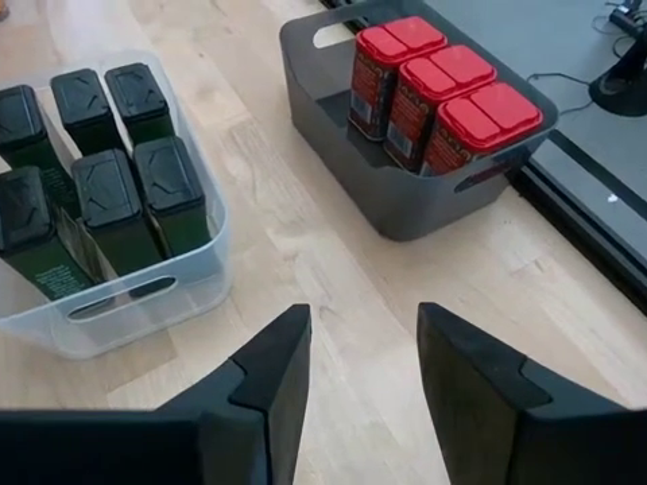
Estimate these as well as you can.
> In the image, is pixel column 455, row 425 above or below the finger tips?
below
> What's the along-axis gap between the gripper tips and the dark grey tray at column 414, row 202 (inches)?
7.3in
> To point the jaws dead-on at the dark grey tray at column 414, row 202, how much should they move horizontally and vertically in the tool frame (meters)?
right 0.051m, then down 0.020m
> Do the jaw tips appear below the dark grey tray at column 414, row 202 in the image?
yes
